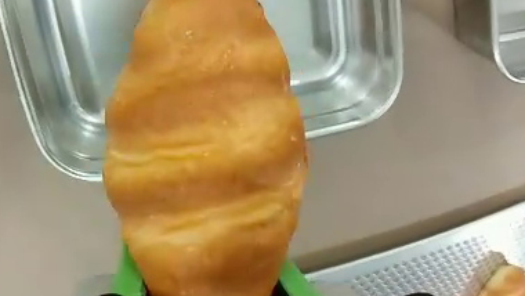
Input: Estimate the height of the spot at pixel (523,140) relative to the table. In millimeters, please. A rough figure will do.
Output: Measured up from the table, the spot at pixel (523,140) is at 0 mm.
